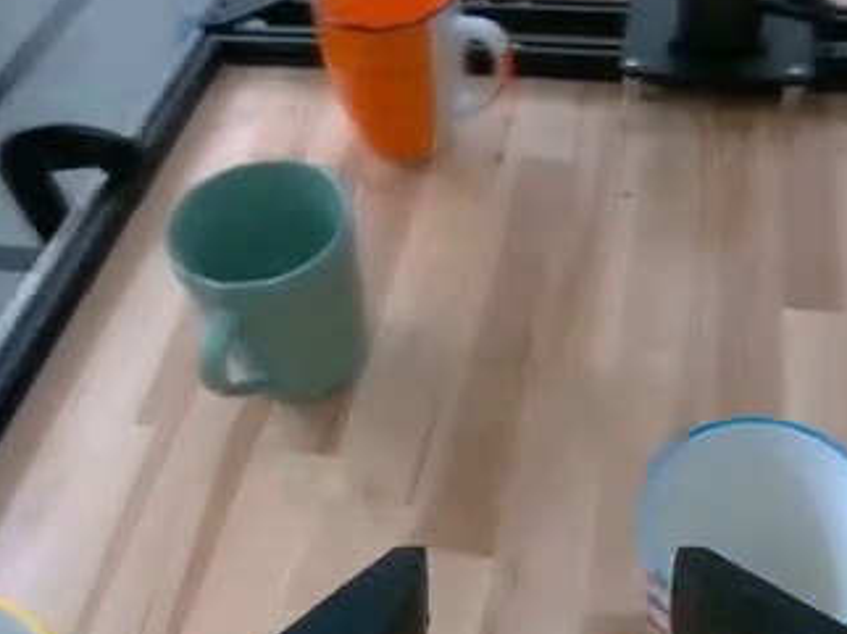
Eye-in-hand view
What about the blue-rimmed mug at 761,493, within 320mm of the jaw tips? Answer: yes
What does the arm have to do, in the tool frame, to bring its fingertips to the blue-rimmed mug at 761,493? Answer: 90mm right; 69mm down; 190mm forward
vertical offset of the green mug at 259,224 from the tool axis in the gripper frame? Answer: 9mm up
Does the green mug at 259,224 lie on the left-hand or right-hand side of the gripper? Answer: left
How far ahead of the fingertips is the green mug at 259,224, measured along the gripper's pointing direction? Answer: 356mm
